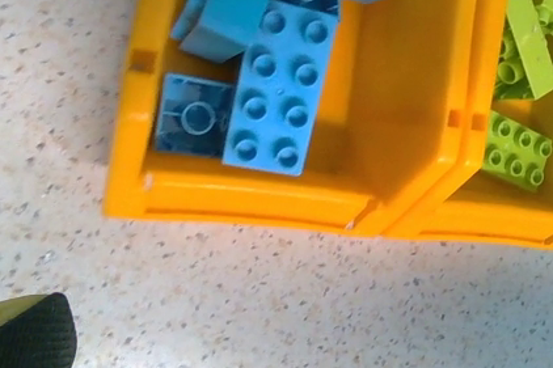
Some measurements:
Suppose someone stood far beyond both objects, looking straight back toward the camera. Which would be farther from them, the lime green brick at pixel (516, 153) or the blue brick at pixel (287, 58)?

the blue brick

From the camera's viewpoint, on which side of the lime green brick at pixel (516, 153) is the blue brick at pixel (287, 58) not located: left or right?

right

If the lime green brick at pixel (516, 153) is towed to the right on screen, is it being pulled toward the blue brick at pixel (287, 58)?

no

